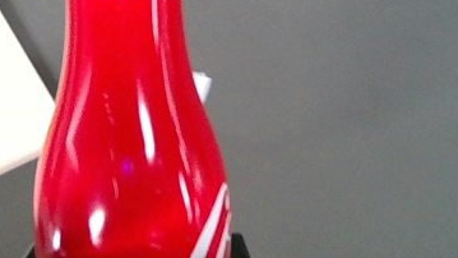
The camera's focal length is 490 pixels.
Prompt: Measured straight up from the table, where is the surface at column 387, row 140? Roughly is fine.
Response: 0 mm.

